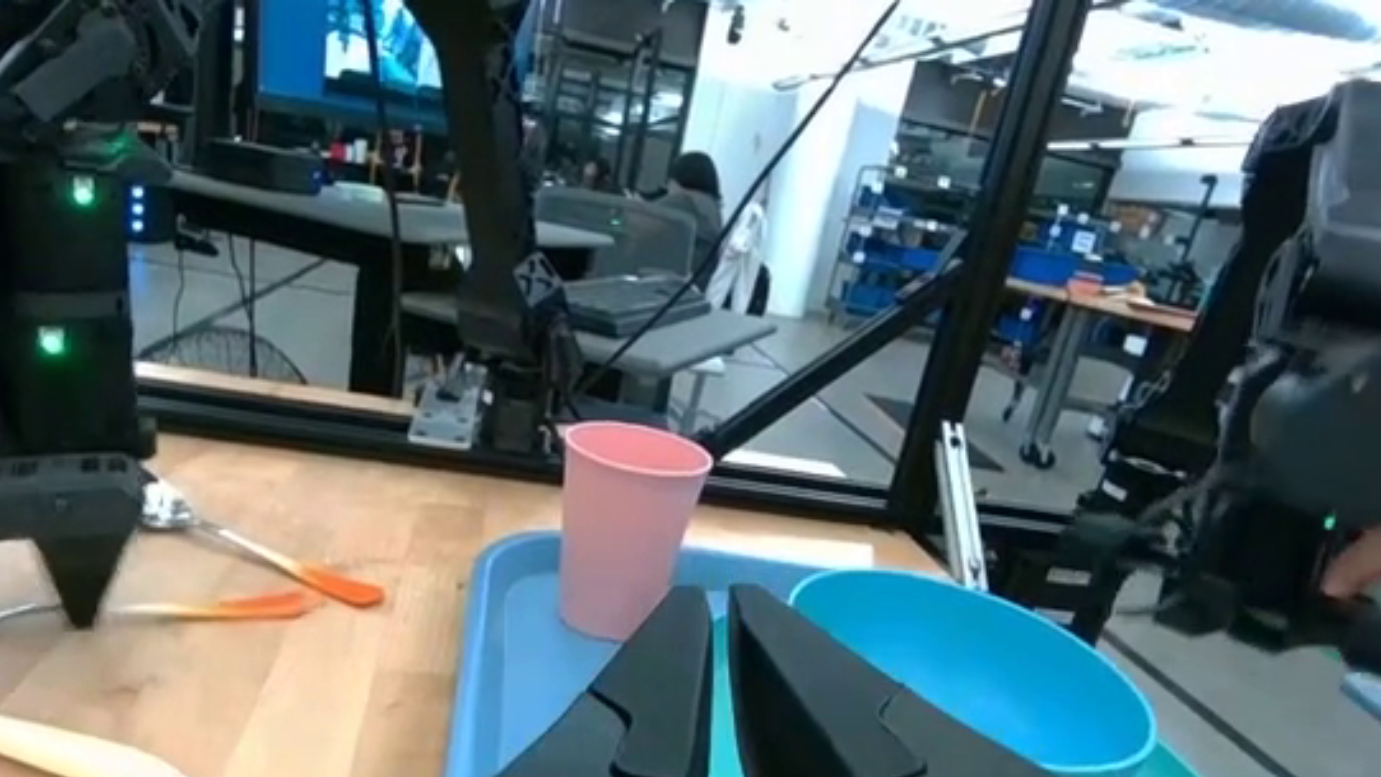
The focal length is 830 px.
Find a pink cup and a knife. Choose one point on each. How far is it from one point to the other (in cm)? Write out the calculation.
Pink cup: pixel (622, 485), depth ~ 44.2 cm
Knife: pixel (113, 768), depth ~ 30.3 cm
Gap across the image ~ 21.3 cm
Depth gap = 44.2 - 30.3 = 13.9 cm
Distance = sqrt(gap across the image**2 + depth gap**2) = sqrt(21.3**2 + 13.9**2) = 25.4 cm
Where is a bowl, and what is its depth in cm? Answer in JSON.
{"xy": [997, 666], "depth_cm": 41.0}
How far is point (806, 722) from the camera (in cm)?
7.2
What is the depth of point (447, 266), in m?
1.05
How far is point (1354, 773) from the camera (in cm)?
205.8
